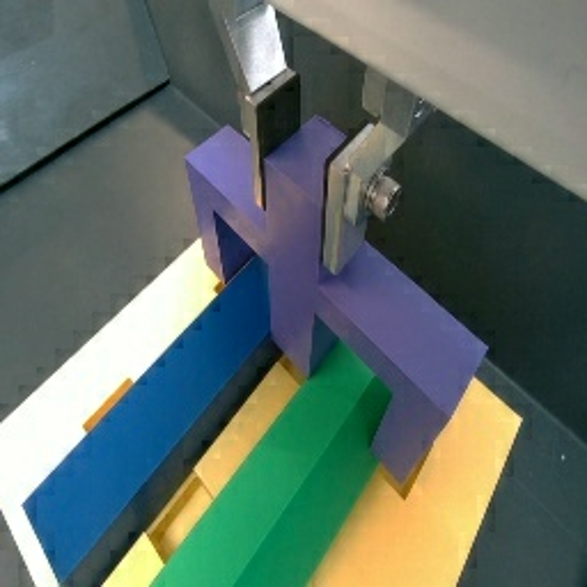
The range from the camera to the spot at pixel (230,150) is 0.19 m.
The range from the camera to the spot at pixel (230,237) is 0.22 m.
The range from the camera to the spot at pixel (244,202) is 0.17 m.
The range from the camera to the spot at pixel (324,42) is 0.30 m.
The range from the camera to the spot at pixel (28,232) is 0.34 m.
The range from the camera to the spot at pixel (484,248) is 0.27 m.
